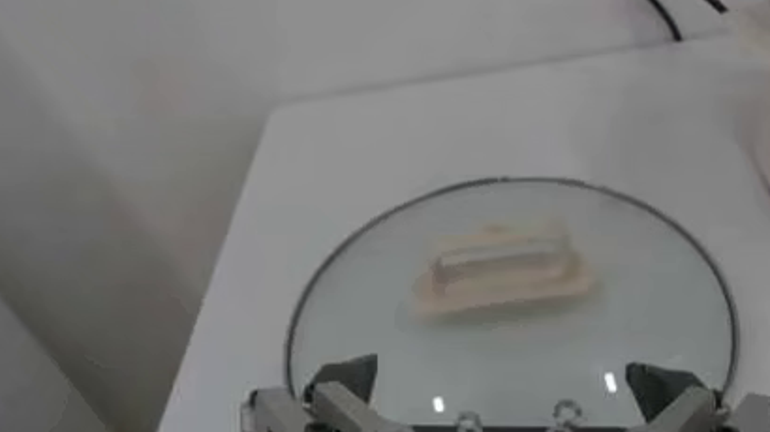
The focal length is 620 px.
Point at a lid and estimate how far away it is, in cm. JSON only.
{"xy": [515, 286], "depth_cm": 37.0}
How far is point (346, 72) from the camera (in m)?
0.661
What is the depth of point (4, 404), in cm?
59.3
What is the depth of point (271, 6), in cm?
61.2
